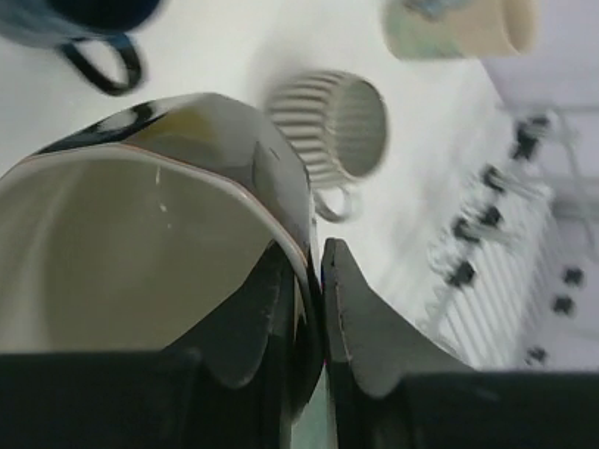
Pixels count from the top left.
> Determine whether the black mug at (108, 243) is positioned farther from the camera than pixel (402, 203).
No.
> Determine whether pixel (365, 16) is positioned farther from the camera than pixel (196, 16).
Yes.
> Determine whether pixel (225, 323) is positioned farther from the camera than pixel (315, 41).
No.
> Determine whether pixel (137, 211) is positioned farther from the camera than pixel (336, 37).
No.
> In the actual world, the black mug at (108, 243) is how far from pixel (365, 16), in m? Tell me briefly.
Somewhere around 0.496 m.
